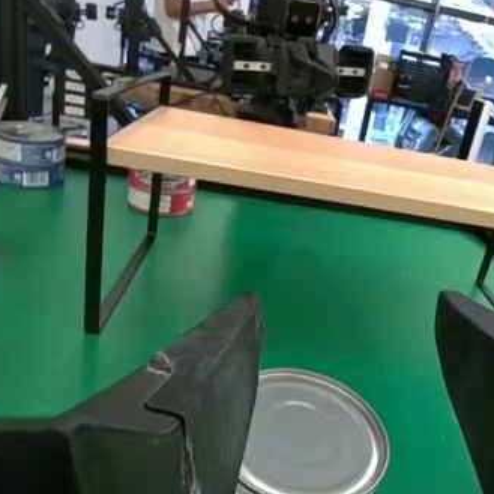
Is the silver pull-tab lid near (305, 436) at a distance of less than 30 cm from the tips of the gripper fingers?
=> Yep.
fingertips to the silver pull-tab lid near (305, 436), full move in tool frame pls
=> 1.3 cm to the left / 12.1 cm down / 8.9 cm forward.
